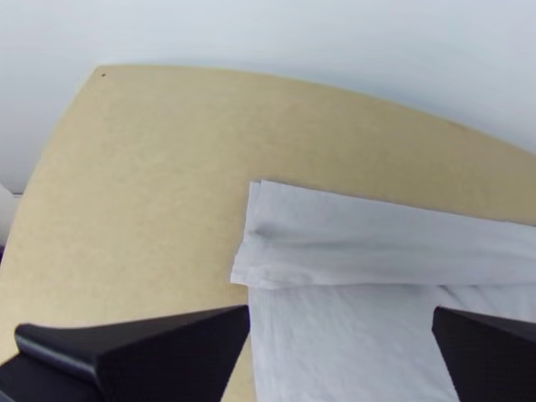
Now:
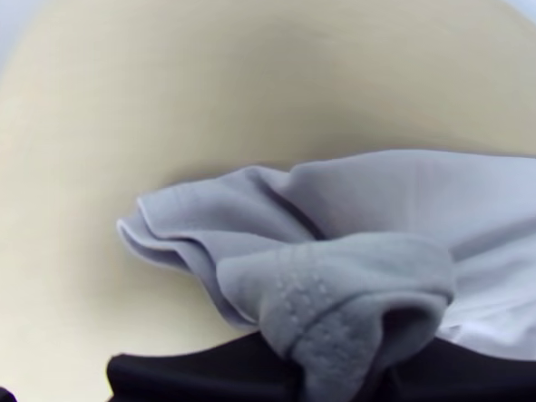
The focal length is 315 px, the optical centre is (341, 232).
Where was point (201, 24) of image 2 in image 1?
[125, 171]
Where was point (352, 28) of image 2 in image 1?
[203, 165]
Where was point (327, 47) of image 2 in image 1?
[184, 181]
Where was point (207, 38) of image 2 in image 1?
[126, 180]
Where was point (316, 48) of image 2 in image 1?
[177, 182]
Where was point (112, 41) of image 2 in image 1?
[85, 177]
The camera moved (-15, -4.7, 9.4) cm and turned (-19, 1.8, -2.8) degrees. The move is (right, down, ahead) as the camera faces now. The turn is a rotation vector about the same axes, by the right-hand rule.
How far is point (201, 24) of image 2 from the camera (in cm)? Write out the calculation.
Same point in image 1: (125, 171)
Lens distortion: too large to triangulate
Depth by eye ≈ 12.1 cm
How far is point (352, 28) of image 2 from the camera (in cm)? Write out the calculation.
Same point in image 1: (203, 165)
Lens distortion: too large to triangulate
Depth by eye ≈ 15.6 cm
